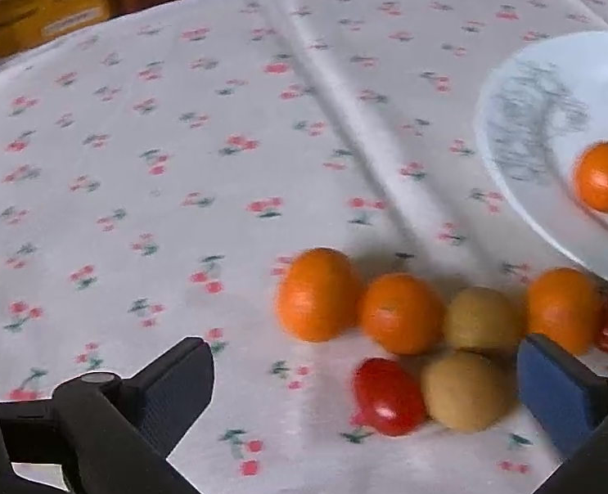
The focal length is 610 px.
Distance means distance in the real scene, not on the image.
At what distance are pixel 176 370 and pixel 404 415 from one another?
0.087 metres

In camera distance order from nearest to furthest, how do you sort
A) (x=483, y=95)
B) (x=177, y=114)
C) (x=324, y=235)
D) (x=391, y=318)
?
1. (x=391, y=318)
2. (x=324, y=235)
3. (x=483, y=95)
4. (x=177, y=114)

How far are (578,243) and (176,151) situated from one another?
0.620ft

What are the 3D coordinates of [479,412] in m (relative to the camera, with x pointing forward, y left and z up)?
(0.179, -0.053, -0.052)

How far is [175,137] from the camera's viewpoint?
299 mm

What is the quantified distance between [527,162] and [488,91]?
0.049m

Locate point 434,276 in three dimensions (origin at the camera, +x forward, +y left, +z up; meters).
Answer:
(0.232, -0.050, -0.012)

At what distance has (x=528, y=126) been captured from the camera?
26.8cm

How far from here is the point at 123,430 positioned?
3.49 inches

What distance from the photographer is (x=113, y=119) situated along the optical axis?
0.312m

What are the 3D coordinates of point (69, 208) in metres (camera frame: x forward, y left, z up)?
(0.272, 0.110, 0.016)

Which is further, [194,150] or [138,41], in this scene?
[138,41]

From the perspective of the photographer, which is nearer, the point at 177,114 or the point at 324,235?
the point at 324,235

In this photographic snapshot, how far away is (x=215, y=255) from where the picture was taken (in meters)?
0.249

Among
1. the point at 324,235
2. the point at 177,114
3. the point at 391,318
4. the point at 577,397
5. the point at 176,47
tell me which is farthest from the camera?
the point at 176,47

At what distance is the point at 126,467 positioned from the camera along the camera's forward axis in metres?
0.078

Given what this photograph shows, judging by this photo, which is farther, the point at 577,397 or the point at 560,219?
the point at 560,219

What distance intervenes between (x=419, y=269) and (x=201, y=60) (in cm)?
18.7

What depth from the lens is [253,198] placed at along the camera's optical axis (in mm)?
268

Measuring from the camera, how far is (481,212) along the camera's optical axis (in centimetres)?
25.0

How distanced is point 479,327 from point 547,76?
0.168 m

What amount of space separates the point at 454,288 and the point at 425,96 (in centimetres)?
12.0

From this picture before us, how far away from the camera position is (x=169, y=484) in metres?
0.074
